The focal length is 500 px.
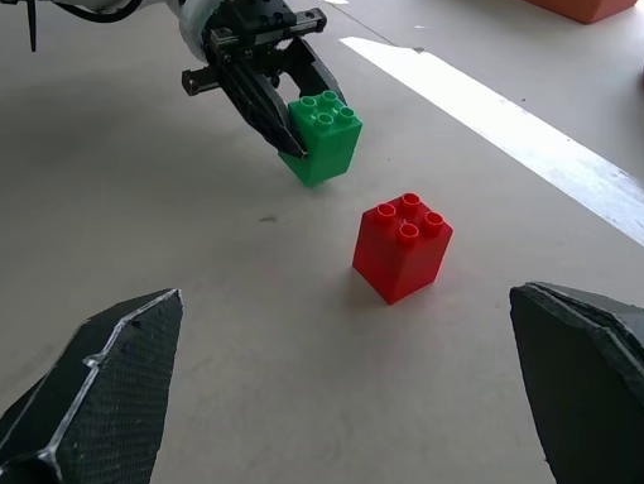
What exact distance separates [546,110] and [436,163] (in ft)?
0.407

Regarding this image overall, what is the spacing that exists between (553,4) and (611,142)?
0.248 metres

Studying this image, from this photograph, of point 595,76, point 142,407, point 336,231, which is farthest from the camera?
point 595,76

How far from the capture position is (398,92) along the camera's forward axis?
37.9 cm

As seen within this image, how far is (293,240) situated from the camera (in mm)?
260

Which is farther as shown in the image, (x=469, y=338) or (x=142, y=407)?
(x=469, y=338)

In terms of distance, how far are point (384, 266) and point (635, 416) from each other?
0.166m

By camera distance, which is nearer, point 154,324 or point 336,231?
point 154,324

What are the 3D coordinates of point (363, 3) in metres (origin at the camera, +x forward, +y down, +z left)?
(0.500, -0.240, -0.041)

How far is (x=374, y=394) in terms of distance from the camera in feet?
0.661

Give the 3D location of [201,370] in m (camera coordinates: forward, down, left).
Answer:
(0.202, 0.053, 0.050)

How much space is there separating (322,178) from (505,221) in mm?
107

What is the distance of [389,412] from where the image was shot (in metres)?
0.196

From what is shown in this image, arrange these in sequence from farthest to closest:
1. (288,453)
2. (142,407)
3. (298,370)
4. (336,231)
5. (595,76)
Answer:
1. (595,76)
2. (336,231)
3. (298,370)
4. (288,453)
5. (142,407)

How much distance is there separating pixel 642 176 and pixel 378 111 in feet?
0.589

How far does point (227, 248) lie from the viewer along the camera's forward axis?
252mm

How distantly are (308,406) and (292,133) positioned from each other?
14.4cm

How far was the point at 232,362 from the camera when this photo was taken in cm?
20.7

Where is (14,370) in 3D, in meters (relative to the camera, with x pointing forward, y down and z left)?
(0.195, 0.052, 0.125)

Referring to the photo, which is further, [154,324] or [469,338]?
[469,338]

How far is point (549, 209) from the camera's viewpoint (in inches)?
11.73

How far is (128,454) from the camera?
0.236 ft

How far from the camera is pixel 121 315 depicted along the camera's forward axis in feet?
0.253
